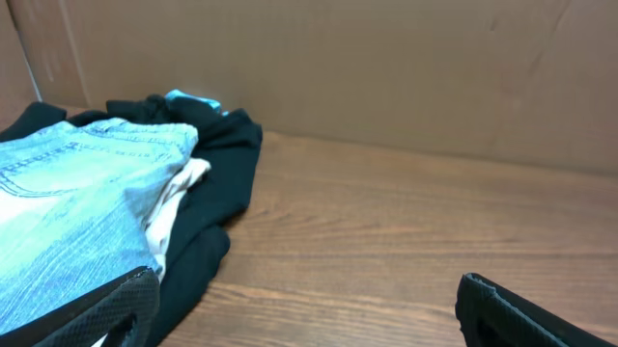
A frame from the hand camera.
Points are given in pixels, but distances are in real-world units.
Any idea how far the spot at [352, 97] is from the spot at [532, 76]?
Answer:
31.7 cm
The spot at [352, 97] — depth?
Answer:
58.1 cm
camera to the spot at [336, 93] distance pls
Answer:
57.7 cm
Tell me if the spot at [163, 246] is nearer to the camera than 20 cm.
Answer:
no
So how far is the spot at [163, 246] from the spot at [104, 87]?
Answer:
47.6 cm
